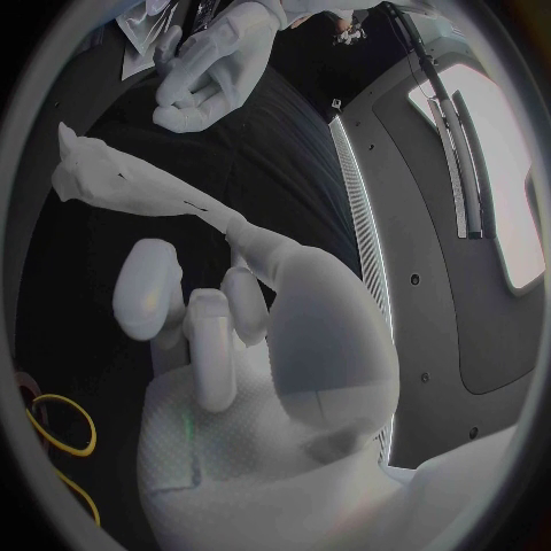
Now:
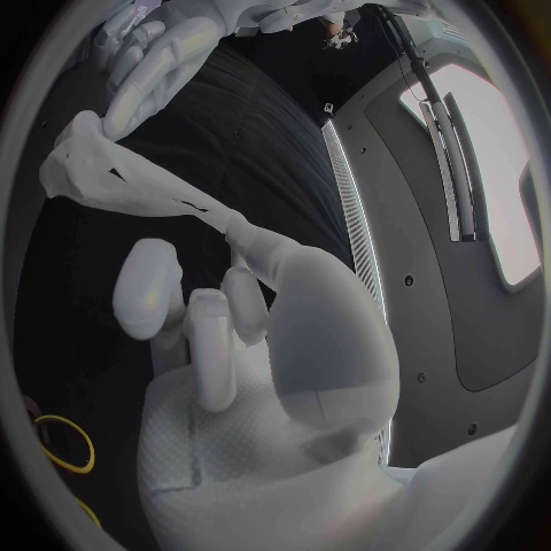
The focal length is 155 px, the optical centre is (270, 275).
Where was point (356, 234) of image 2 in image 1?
[363, 231]
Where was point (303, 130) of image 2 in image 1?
[311, 125]
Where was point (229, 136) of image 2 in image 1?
[237, 129]
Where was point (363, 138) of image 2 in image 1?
[370, 134]
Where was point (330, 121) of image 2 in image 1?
[337, 117]
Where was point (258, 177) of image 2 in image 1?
[266, 170]
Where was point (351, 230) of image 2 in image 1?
[358, 226]
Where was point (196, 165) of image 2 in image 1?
[205, 157]
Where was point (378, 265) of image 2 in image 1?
[384, 261]
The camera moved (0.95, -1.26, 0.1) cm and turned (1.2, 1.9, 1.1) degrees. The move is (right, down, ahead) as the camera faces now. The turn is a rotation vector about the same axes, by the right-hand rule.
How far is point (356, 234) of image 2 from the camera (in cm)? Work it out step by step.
Match in image 1: (363, 231)
Lens distortion: too large to triangulate
Estimated depth ≈ 147.9 cm
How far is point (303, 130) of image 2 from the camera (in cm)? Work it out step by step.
Match in image 1: (311, 125)
Lens distortion: too large to triangulate
Estimated depth ≈ 147.8 cm
